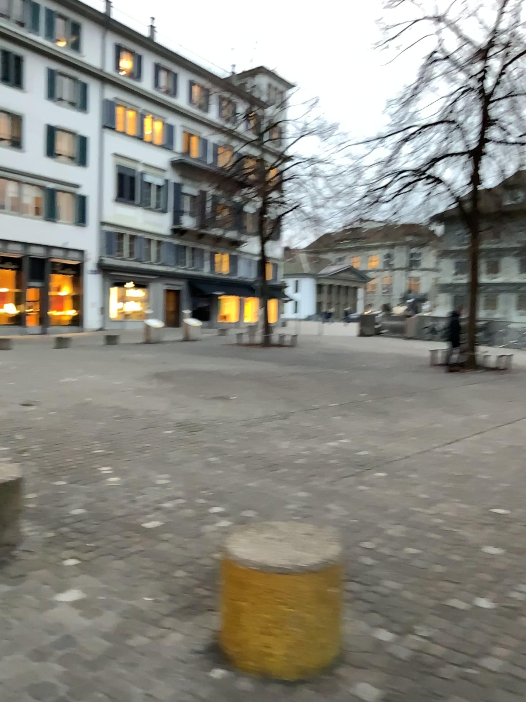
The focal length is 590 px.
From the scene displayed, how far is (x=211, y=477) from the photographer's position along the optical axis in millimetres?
4621

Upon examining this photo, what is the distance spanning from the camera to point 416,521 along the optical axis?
12.6ft

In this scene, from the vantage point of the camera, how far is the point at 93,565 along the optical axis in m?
3.05

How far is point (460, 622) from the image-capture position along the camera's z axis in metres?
2.58

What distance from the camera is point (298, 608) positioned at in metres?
2.05

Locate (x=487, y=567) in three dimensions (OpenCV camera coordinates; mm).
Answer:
(1218, 1209, 3158)

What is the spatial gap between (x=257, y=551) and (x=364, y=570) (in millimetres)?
1049

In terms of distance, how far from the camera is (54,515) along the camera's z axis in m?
3.69

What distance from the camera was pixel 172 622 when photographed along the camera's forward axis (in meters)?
2.52

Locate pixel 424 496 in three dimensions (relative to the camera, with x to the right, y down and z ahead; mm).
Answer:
(1209, 1136, 4348)

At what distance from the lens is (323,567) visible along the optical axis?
212 cm

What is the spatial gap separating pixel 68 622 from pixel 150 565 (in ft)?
2.01

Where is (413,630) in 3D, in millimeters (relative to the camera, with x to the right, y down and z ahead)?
(648, 1225, 2496)

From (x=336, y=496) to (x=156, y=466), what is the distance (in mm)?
1552

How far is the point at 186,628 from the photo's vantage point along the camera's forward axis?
248 centimetres
